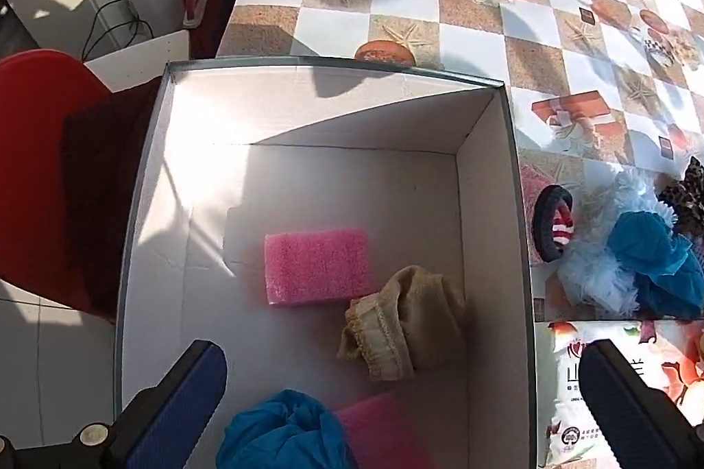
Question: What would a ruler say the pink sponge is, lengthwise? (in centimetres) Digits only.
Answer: 6.7

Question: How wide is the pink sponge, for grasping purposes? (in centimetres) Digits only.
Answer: 4.7

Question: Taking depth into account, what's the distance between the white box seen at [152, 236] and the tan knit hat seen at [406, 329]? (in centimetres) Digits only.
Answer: 15.4

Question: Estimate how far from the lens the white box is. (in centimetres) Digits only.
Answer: 20.4

